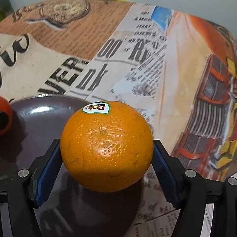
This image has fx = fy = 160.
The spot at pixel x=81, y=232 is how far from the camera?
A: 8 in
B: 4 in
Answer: B
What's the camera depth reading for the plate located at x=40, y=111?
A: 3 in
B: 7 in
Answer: B
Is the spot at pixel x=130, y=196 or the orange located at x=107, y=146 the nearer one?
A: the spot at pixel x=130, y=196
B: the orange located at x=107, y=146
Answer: B
